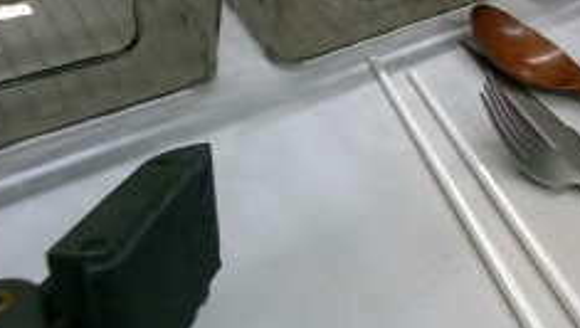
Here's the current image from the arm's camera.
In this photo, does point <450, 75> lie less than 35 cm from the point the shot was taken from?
Yes
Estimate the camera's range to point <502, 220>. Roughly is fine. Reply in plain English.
The z-distance from the camera to point <502, 220> is 21 cm.
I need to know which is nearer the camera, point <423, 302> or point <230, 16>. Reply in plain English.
For point <423, 302> versus point <230, 16>, closer to the camera is point <423, 302>.
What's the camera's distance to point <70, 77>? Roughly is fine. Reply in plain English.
Relative to the camera, point <70, 77> sits at a depth of 19 cm.
